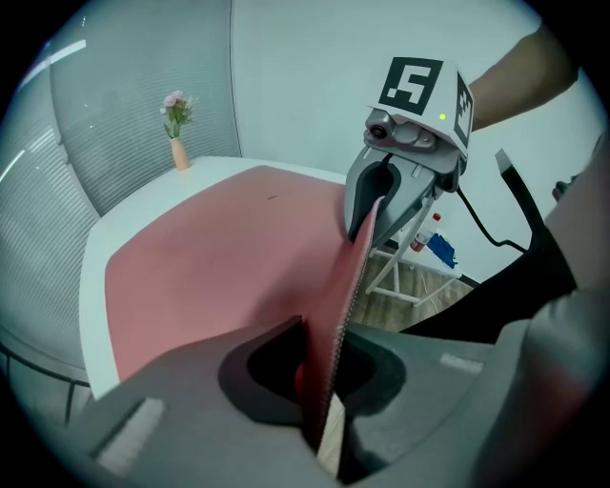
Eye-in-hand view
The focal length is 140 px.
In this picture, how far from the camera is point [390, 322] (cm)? Roughly 75.2 centimetres from the viewpoint.
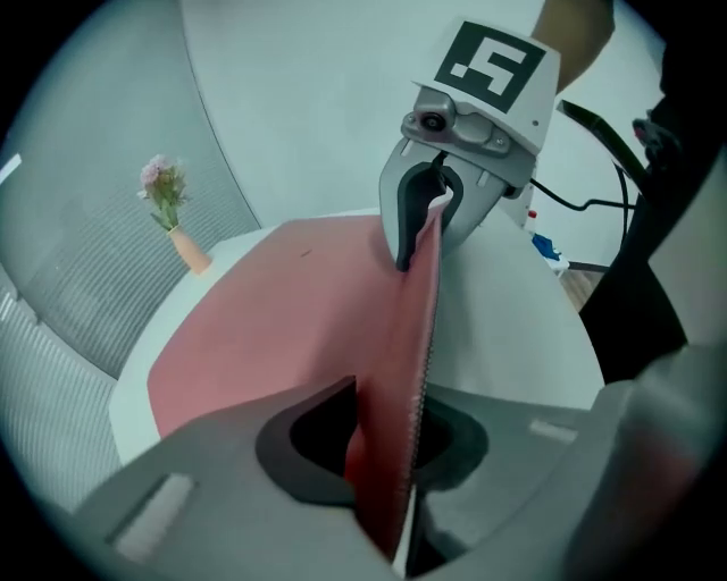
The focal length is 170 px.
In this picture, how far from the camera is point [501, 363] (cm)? Roughly 10.3 centimetres from the viewpoint.
